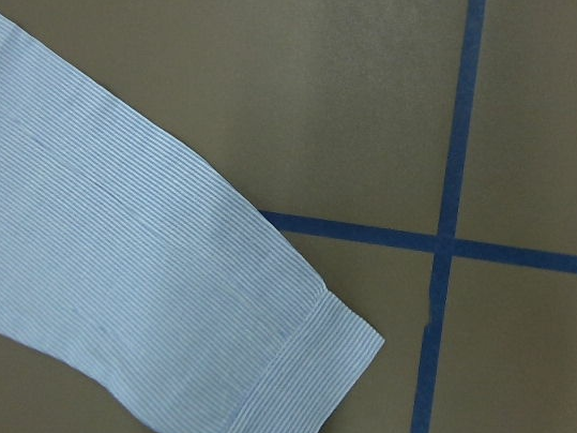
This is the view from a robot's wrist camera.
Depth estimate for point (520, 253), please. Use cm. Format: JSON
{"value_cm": 27.5}
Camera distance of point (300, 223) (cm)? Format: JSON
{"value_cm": 28.8}
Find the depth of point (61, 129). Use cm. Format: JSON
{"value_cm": 30.4}
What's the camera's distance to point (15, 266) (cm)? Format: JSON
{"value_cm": 29.8}
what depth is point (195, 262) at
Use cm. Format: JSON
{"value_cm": 28.5}
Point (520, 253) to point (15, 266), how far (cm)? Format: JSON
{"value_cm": 29.5}
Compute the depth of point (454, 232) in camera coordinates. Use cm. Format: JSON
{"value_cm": 28.0}
